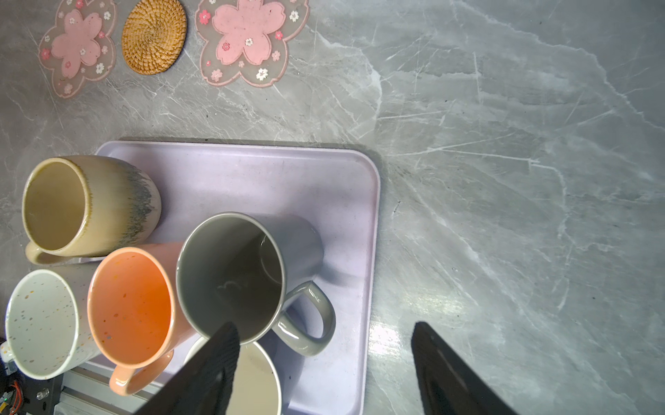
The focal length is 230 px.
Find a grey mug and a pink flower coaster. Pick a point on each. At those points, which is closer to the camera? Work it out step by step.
Grey mug: at (250, 260), depth ≈ 24.4 cm
Pink flower coaster: at (246, 29), depth ≈ 29.3 cm
Compare the depths: 24.4 < 29.3
Closer to the camera: grey mug
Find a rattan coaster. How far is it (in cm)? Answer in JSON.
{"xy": [156, 25], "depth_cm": 32.0}
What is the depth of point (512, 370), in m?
0.21
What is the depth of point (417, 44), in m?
0.25
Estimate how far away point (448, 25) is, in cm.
24.4
